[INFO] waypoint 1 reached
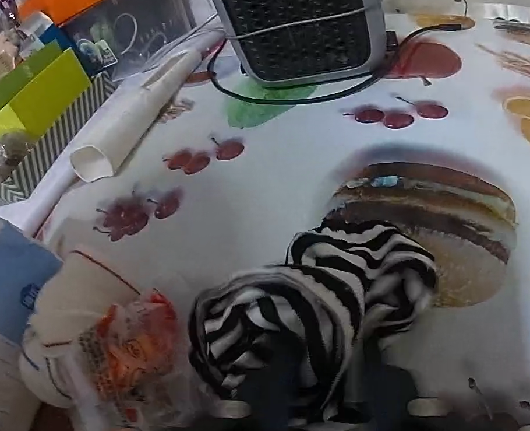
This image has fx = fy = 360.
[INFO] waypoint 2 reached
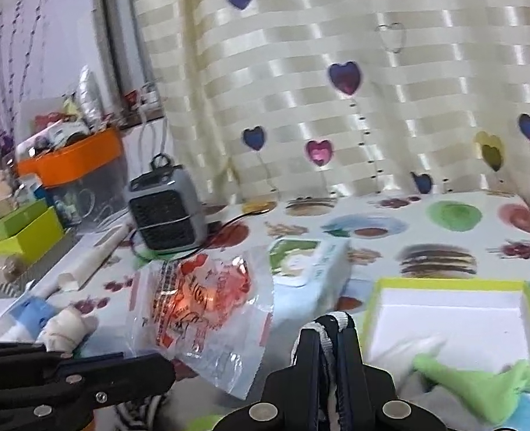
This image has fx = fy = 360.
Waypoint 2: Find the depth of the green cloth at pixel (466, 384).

Roughly 174 mm from the viewpoint.

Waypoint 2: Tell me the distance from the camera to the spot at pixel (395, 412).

Its depth is about 71 mm.

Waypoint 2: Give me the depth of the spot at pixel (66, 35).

The depth is 794 mm.

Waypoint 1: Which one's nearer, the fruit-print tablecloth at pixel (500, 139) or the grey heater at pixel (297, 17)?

The fruit-print tablecloth is closest.

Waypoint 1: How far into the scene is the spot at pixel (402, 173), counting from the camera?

Maybe 182 mm.

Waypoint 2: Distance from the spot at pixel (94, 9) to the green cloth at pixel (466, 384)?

Roughly 1031 mm.

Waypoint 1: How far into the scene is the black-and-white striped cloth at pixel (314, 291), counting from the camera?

104 mm.

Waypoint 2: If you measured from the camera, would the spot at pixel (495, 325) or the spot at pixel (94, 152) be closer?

It's the spot at pixel (495, 325).

